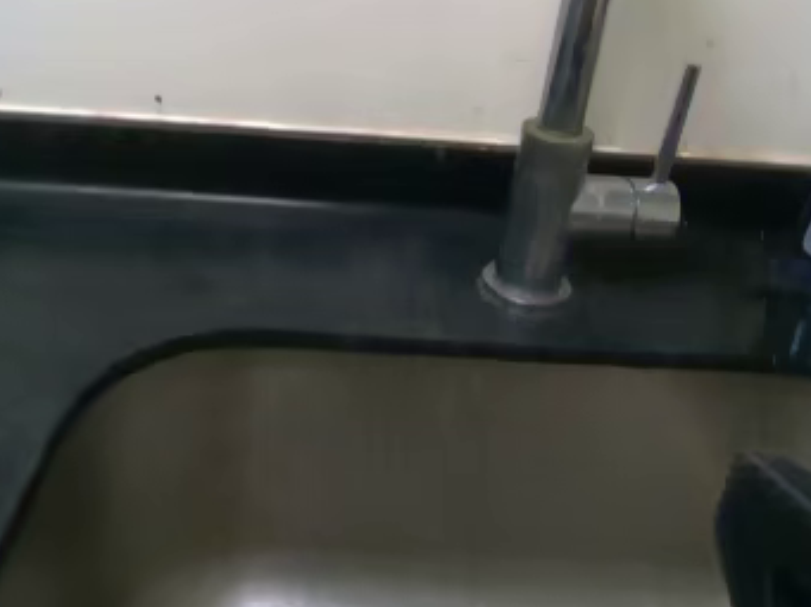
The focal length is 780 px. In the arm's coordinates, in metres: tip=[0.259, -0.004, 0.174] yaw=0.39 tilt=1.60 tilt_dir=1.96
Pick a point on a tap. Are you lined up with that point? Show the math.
Tap: at (571, 77)
Spot straight below the gripper: below the picture
Offset right in the picture ~ 0.107 m
Offset up in the picture ~ 0.294 m
Picture right, in the arm's axes = (cos(yaw), sin(yaw)) = (cos(0.39), sin(0.39)) = (0.925, 0.380)
Picture up, in the arm's axes = (-sin(yaw), cos(yaw)) = (-0.380, 0.925)
Move = offset right * picture right + offset up * picture up = 0.107 * (0.925, 0.380) + 0.294 * (-0.380, 0.925) = (-0.013, 0.313) m
Goal = tip + move = (0.259, -0.004) + (-0.013, 0.313) = (0.246, 0.309) m
Distance to move = sqrt((-0.013)**2 + 0.313**2) = 0.313 m
Lined up (within 0.02 m)? 0.313 >= 0.02, so no
